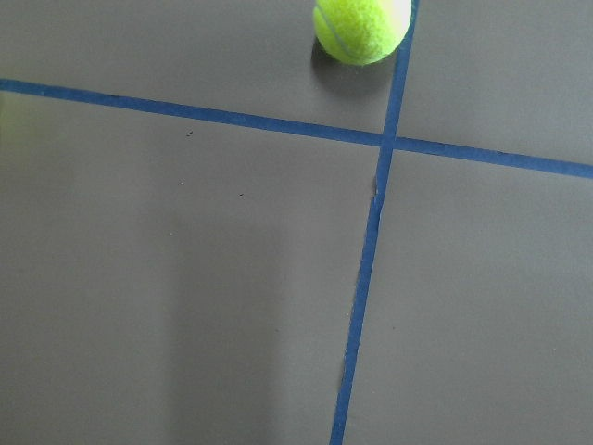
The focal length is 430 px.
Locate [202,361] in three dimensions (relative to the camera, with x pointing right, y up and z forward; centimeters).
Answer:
(-8.0, -11.8, 36.0)

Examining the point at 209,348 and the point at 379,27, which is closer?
the point at 379,27

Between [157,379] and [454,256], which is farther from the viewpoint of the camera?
[157,379]

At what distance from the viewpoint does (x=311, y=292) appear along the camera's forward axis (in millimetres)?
350

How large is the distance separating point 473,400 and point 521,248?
5.02 inches

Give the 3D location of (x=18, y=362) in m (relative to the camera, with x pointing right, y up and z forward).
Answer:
(-0.243, -0.123, 0.371)

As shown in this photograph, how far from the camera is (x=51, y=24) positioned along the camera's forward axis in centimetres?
35.5

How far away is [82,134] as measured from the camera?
1.172 ft

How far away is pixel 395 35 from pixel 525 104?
0.405 feet

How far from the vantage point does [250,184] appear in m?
0.350

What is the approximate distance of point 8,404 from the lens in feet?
1.226

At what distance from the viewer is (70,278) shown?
0.365 metres

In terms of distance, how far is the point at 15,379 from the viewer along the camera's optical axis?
0.372m

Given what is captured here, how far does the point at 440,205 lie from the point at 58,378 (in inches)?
13.93

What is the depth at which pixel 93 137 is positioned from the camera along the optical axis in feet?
1.171

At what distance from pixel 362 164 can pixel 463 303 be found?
0.137m

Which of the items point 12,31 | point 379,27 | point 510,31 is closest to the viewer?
point 379,27
